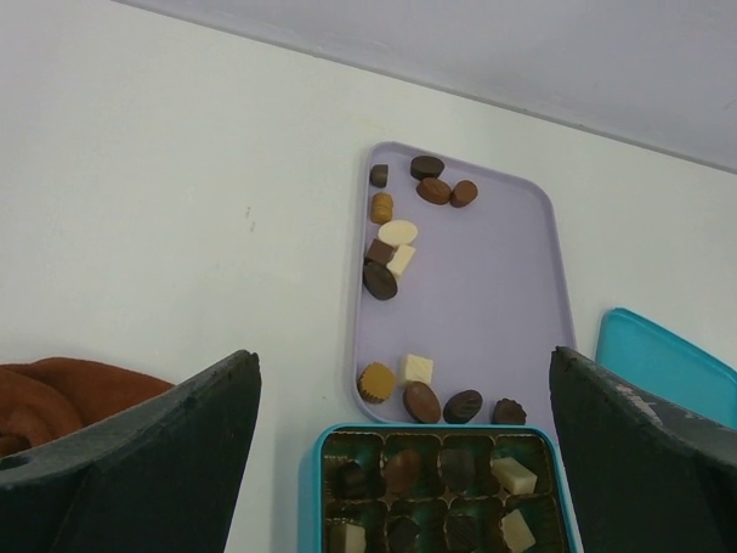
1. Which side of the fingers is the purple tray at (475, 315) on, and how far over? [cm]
Just about 6.5 cm right.
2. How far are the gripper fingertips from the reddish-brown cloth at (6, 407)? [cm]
The reddish-brown cloth at (6, 407) is 28.8 cm away.
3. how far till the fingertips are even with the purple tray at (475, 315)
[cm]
21.8 cm or so.
